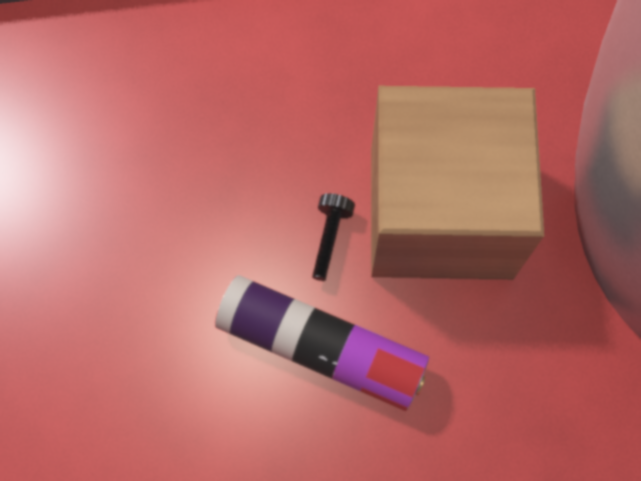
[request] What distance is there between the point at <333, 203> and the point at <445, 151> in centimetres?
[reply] 5 cm
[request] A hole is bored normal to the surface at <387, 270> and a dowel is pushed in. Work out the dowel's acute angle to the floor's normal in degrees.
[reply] 90°
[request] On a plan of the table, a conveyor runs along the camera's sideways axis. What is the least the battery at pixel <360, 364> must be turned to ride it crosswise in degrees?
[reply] 66°
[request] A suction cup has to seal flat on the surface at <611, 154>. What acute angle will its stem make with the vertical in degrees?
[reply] 85°
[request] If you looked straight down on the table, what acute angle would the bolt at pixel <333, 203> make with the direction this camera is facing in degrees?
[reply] 14°
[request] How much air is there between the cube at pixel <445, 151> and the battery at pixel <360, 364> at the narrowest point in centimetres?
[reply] 2 cm
